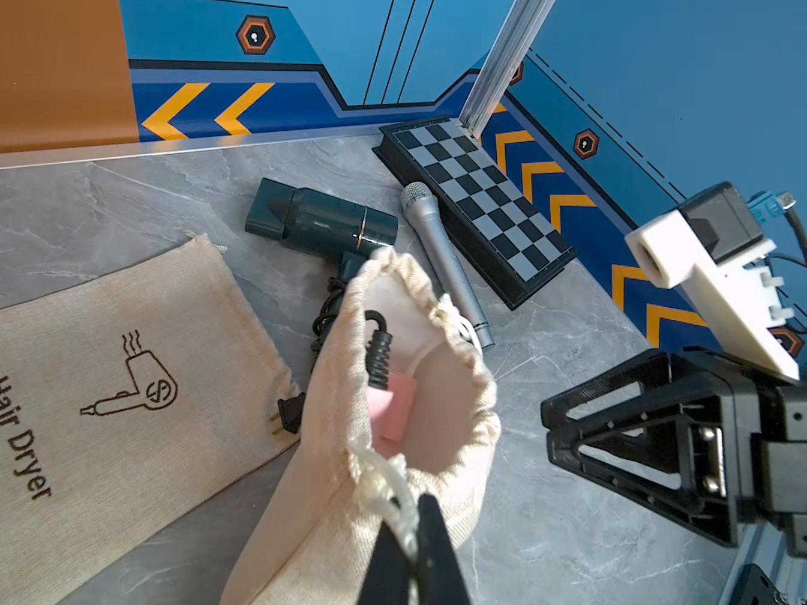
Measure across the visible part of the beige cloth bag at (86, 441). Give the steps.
Real size: about 20.2 cm
Endpoints: (42, 297), (121, 554)
Apparent size = sqrt((121 - 42)^2 + (554 - 297)^2) = 269 px
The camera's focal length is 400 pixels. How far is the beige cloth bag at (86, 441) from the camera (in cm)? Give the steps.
Depth = focal length * real size / apparent size = 400 * 20.2 / 269 = 30.0 cm
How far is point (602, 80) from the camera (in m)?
0.649
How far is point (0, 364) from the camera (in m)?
0.297
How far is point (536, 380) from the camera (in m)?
0.496
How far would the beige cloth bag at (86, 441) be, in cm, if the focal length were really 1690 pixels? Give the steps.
Depth = focal length * real size / apparent size = 1690 * 20.2 / 269 = 126.9 cm
